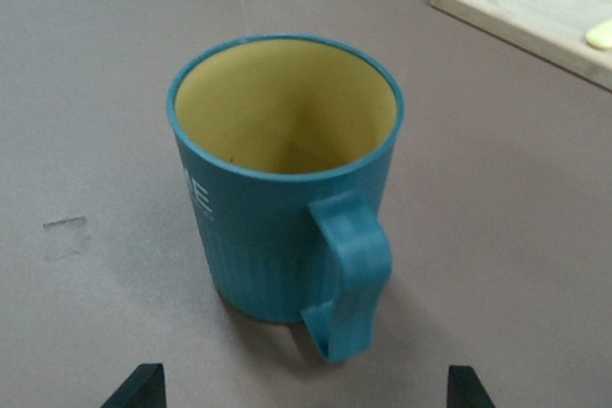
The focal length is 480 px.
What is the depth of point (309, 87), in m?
0.200
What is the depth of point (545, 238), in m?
0.261
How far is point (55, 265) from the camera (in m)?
0.225
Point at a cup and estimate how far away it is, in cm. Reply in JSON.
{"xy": [284, 183], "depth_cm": 14.0}
